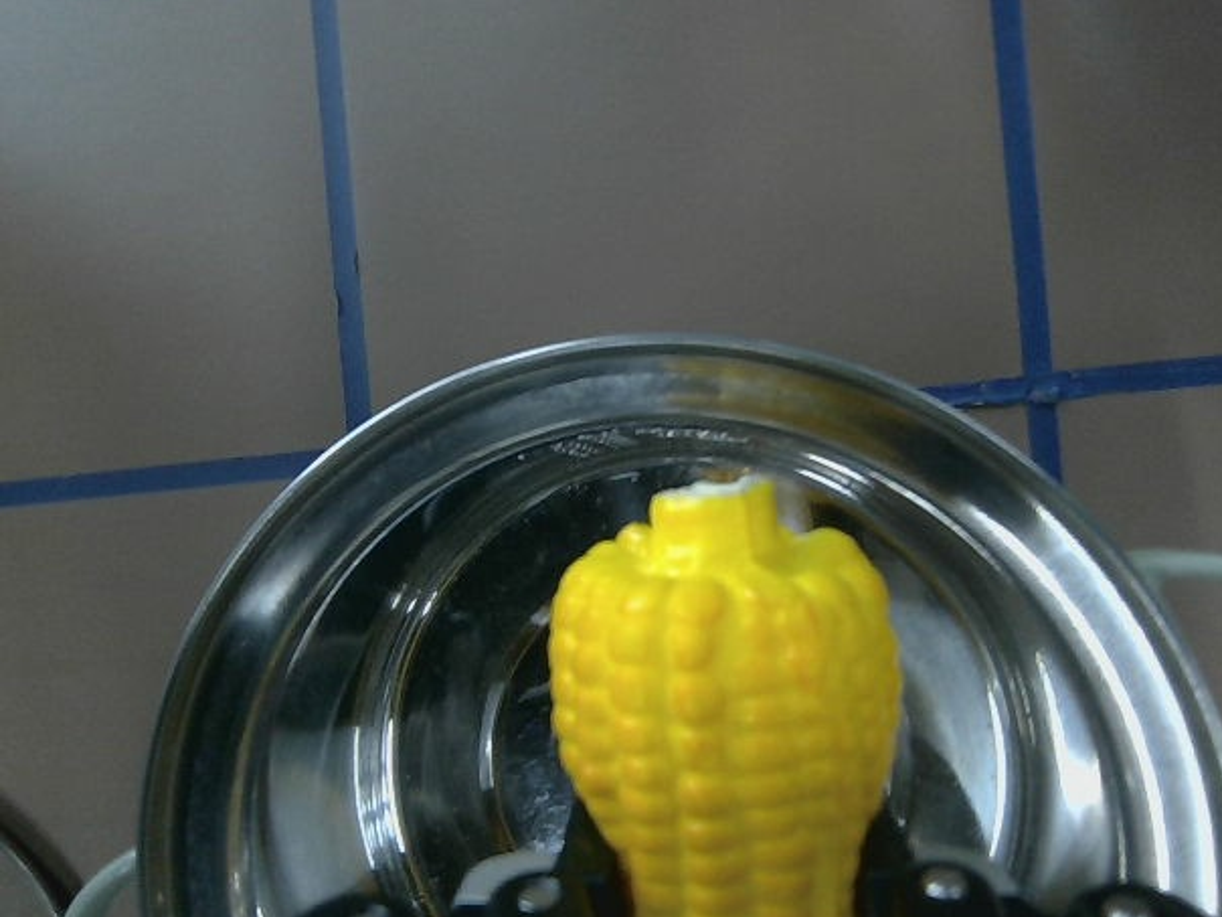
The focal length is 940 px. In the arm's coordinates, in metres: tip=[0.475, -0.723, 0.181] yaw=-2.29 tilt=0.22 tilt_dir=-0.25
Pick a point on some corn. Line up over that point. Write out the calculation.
Corn: at (725, 650)
Spot straight below the gripper: (721, 809)
Error right in the image ~ 0.004 m
Error up in the image ~ 0.032 m
Image right, in the arm's axes = (cos(yaw), sin(yaw)) = (cos(-2.29), sin(-2.29)) = (-0.659, -0.752)
Image up, in the arm's axes = (-sin(yaw), cos(yaw)) = (0.752, -0.659)
Move = error right * image right + error up * image up = 0.004 * (-0.659, -0.752) + 0.032 * (0.752, -0.659) = (0.021, -0.024) m
Target = tip + move = (0.475, -0.723) + (0.021, -0.024) = (0.496, -0.747) m
Distance to move = sqrt(0.021**2 + (-0.024)**2) = 0.032 m
Lined up before the move (within 0.02 m)? 0.032 >= 0.02, so no
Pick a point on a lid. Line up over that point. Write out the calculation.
Lid: at (357, 739)
Spot straight below the gripper: (721, 809)
Error right in the image ~ -0.106 m
Error up in the image ~ -0.006 m, ignoring height (the point only appears above the landing spot because of the viewpoint)
Image right, in the arm's axes = (cos(yaw), sin(yaw)) = (cos(-2.29), sin(-2.29)) = (-0.659, -0.752)
Image up, in the arm's axes = (-sin(yaw), cos(yaw)) = (0.752, -0.659)
Move = error right * image right + error up * image up = -0.106 * (-0.659, -0.752) + (-0.006) * (0.752, -0.659) = (0.065, 0.084) m
Target = tip + move = (0.475, -0.723) + (0.065, 0.084) = (0.540, -0.639) m
Distance to move = sqrt(0.065**2 + 0.084**2) = 0.106 m
Lined up before the move (within 0.02 m)? 0.106 >= 0.02, so no
